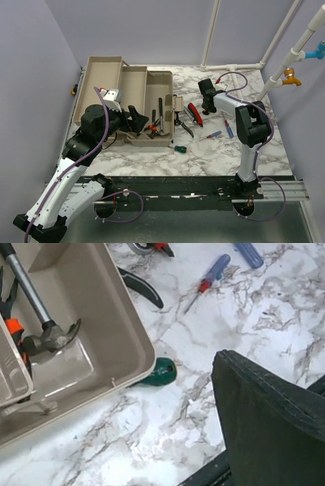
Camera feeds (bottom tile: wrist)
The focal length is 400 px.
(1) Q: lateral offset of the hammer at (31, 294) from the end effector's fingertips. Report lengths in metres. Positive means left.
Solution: 0.085
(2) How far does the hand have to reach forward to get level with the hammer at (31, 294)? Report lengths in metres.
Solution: 0.201
